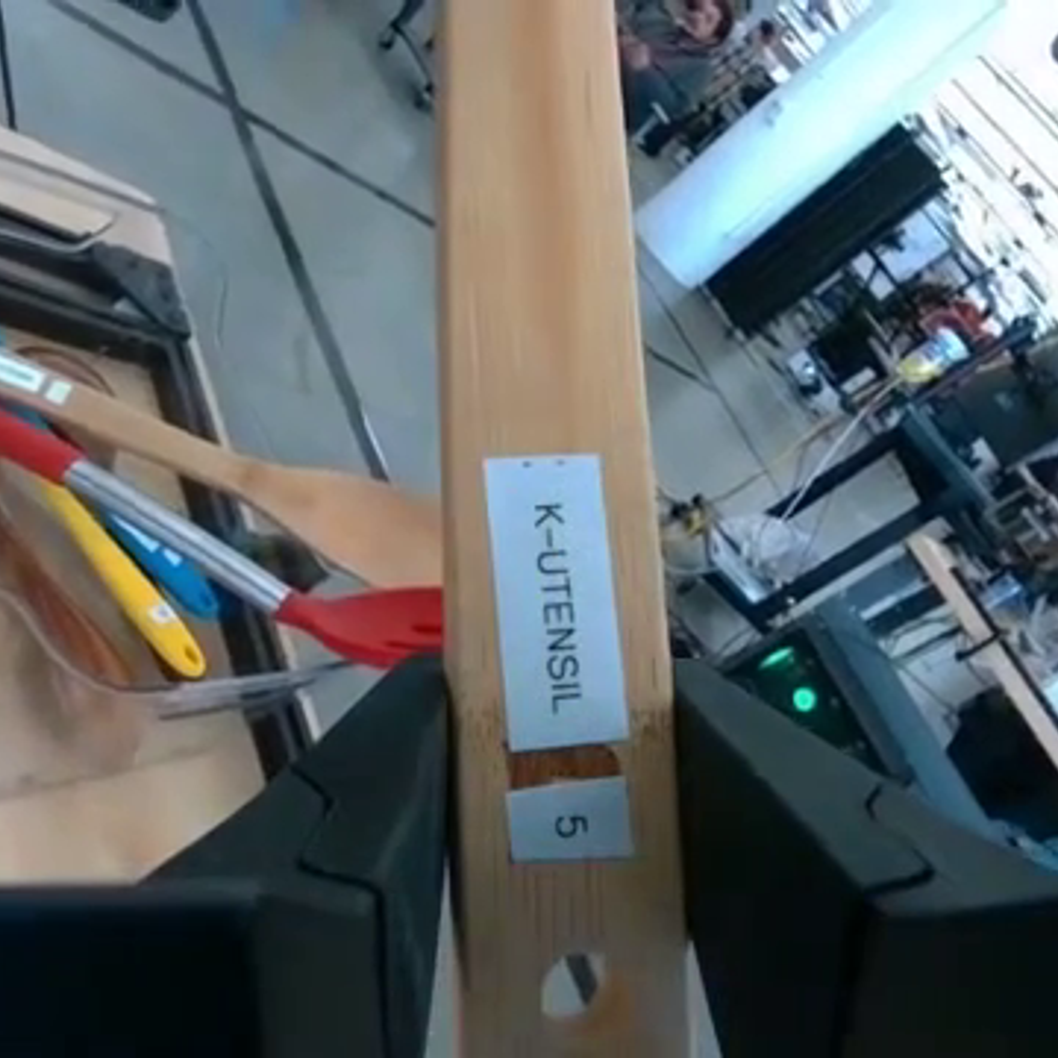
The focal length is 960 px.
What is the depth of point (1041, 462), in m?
3.139
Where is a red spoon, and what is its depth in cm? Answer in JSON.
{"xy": [377, 627], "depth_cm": 38.9}
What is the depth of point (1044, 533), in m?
2.991
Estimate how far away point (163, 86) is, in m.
2.893
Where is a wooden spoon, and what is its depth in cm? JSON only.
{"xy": [351, 515], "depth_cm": 44.9}
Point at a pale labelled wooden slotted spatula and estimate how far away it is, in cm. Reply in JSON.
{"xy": [565, 891], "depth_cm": 8.8}
